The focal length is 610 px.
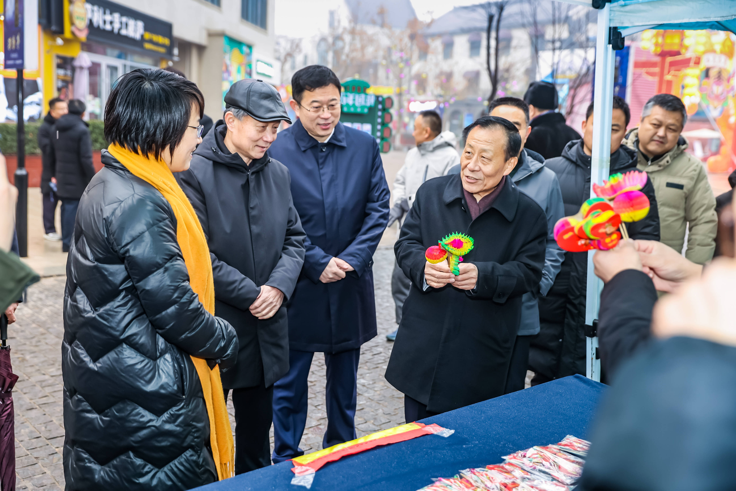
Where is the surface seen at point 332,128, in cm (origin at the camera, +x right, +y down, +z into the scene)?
(-19, -64, 330)

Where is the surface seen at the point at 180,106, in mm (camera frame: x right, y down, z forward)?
(-609, -450, 1968)

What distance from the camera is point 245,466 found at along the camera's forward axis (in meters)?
2.81

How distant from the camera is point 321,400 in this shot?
4.11m

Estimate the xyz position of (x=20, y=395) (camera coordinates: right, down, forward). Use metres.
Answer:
(-2.26, 0.97, 3.93)

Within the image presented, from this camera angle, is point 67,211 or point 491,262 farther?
point 67,211

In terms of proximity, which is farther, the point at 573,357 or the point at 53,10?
the point at 53,10

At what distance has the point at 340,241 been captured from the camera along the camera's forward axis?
10.8 ft

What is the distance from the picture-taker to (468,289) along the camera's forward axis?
8.25 ft

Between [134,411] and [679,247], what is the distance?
352cm

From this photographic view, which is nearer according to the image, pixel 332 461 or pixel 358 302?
pixel 332 461

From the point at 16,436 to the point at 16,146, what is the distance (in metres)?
9.34

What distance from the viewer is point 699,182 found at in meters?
3.85

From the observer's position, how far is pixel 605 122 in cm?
317

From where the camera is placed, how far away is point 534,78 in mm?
27328

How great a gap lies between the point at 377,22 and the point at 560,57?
1890 centimetres

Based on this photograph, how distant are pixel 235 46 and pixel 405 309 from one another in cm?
2195

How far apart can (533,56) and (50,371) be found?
73.1 ft

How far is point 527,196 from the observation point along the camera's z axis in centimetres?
279

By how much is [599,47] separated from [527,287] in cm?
139

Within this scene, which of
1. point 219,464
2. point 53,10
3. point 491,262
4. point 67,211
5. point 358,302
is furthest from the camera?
point 53,10

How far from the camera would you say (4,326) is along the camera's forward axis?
2408 millimetres

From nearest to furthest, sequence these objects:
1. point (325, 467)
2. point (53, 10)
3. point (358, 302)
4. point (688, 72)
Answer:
point (325, 467), point (358, 302), point (53, 10), point (688, 72)
